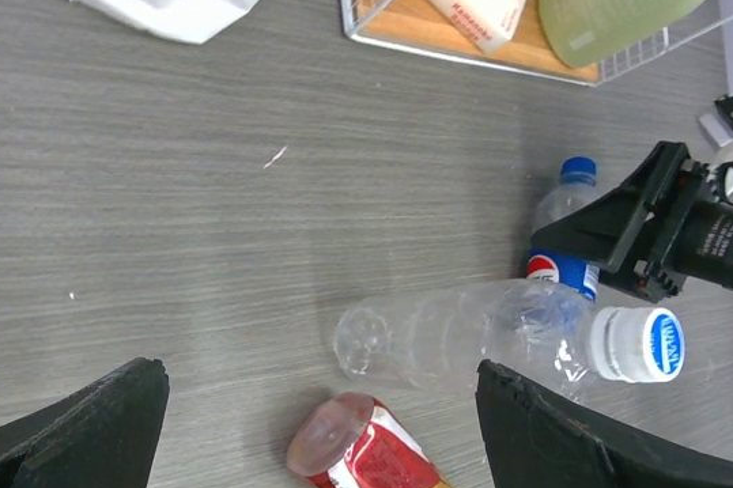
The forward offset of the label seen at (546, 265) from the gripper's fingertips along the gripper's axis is 0.22 m.
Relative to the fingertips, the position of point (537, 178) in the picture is higher.
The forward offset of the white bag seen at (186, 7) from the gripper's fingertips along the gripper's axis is 0.25 m.
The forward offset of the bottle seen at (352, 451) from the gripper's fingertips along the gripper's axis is 0.05 m.
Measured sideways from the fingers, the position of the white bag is 0.08 m left.
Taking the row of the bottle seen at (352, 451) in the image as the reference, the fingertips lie above it.
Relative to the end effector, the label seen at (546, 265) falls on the right.
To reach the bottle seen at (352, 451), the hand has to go right.
